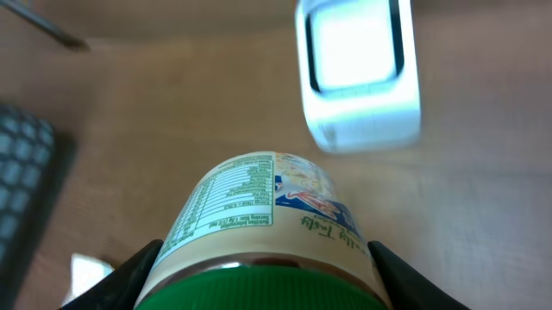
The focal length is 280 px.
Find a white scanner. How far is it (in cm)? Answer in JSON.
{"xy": [355, 34], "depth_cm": 21.6}
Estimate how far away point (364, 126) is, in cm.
23.0
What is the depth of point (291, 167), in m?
0.102
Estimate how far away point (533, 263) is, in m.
0.190
